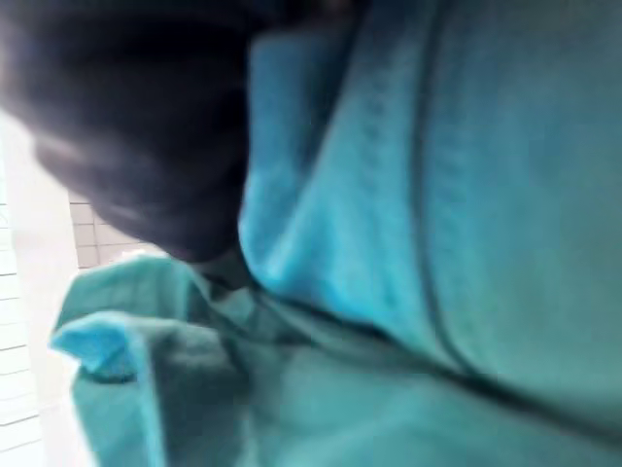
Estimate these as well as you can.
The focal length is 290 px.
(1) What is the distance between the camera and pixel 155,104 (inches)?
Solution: 2.2 inches
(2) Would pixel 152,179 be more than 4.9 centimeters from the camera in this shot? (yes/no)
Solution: Yes
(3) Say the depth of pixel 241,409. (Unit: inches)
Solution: 3.1 inches
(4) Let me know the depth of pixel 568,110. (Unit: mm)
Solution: 62 millimeters
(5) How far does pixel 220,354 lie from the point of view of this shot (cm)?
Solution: 8.4 centimeters
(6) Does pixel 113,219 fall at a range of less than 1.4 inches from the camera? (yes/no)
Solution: No
